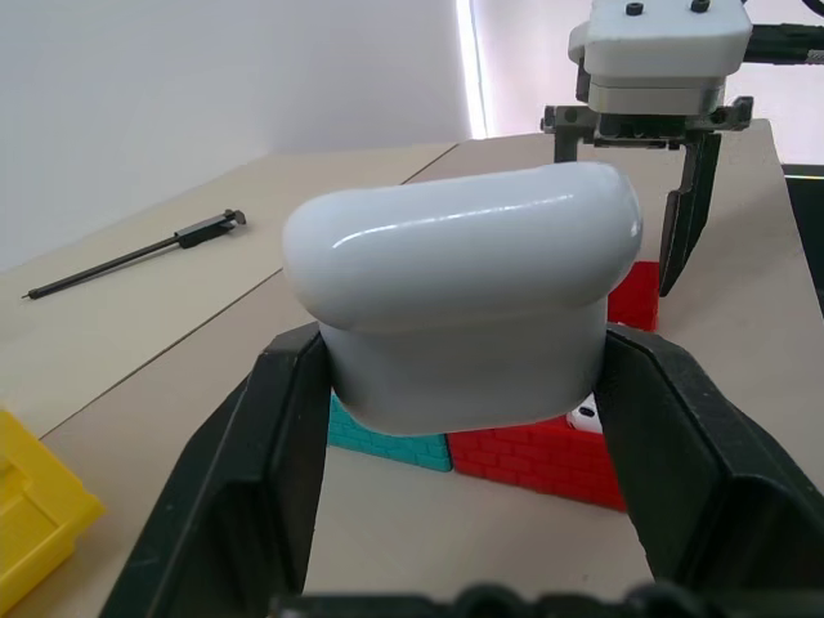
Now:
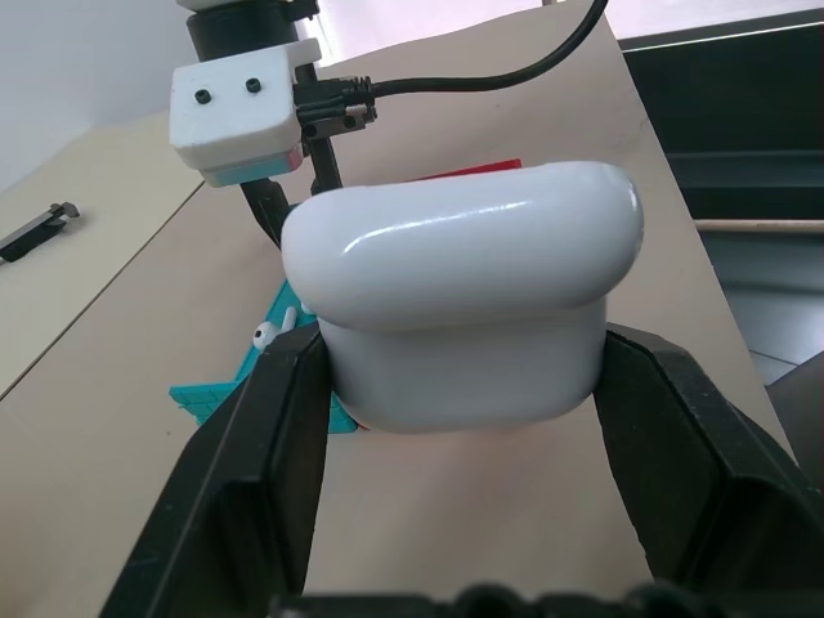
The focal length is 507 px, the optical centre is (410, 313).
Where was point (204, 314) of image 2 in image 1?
hidden
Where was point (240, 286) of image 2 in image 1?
hidden
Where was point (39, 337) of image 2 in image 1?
[194, 316]
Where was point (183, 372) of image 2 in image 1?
hidden
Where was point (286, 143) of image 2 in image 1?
hidden
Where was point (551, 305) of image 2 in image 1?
on the gripper
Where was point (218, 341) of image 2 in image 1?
hidden
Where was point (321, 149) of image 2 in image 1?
hidden
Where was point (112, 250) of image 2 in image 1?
[267, 258]
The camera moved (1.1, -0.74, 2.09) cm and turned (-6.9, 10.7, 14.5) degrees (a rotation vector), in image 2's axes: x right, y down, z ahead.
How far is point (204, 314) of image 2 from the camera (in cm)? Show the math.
In image 1: hidden, so can't triangulate
Depth by eye: about 29.3 cm
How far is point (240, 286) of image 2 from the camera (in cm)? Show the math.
In image 1: hidden, so can't triangulate
Depth by eye: about 30.5 cm
